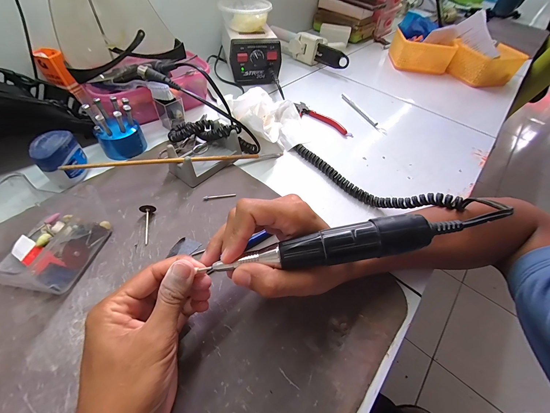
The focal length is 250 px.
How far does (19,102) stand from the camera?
0.963 ft

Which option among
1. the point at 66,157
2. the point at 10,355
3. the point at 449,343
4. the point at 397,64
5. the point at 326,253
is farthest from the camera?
the point at 449,343

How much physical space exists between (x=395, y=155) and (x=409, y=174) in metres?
0.044

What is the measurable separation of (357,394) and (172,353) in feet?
0.498

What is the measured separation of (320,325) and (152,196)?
25.5 cm

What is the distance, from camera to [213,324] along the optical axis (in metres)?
0.230

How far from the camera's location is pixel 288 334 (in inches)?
9.03

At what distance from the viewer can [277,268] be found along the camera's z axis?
7.14 inches

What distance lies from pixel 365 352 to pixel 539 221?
0.235 metres

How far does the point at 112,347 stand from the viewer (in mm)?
156

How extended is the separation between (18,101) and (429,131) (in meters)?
0.627

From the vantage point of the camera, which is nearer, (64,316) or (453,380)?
(64,316)

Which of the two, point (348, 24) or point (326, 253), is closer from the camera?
point (326, 253)

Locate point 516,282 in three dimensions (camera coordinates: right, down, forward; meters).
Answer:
(0.254, 0.080, 0.261)

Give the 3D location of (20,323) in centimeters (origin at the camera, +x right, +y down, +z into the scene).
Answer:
(-22.6, 10.4, 22.0)

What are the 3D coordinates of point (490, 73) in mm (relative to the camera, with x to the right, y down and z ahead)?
(507, -311, 585)

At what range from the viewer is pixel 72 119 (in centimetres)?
33.6

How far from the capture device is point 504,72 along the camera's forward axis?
605 millimetres

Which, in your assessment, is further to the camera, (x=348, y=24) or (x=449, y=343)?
(x=449, y=343)

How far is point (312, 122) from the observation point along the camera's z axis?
0.468 m

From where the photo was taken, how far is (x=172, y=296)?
6.92 inches

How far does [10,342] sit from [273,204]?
253 millimetres

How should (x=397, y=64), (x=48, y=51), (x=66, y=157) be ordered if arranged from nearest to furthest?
1. (x=66, y=157)
2. (x=48, y=51)
3. (x=397, y=64)
